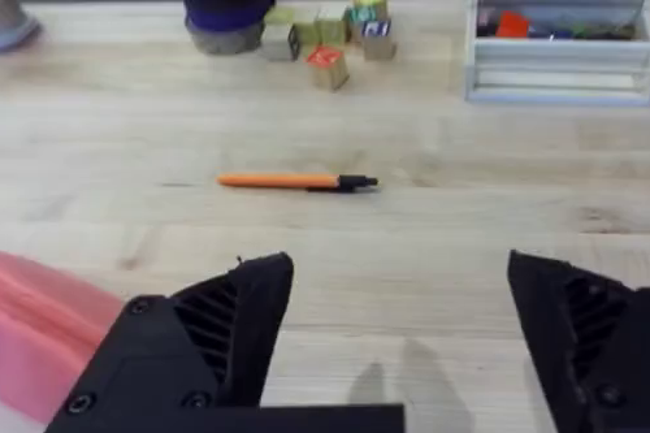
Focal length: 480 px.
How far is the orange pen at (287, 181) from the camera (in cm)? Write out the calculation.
Real span ≈ 14.6 cm
Opposite edges: (217, 181), (377, 183)
Span in pixels = sqrt((377 - 217)^2 + (183 - 181)^2) = 160 px
Depth = focal length * real span / span in pixels = 480 * 14.6 / 160 = 43.8 cm
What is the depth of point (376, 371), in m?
0.33
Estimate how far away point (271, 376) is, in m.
0.33
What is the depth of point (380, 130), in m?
0.46
